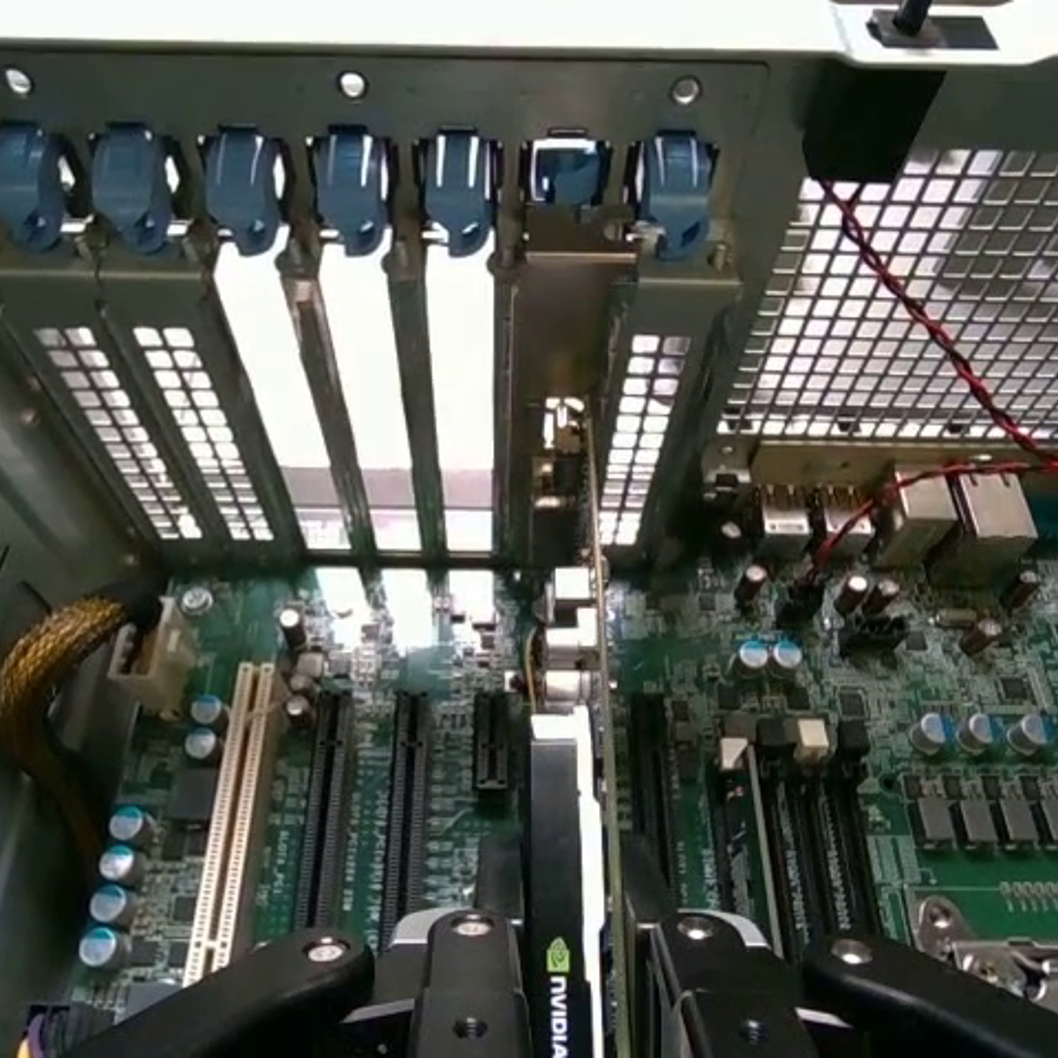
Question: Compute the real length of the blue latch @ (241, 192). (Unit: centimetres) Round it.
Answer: 2 cm.

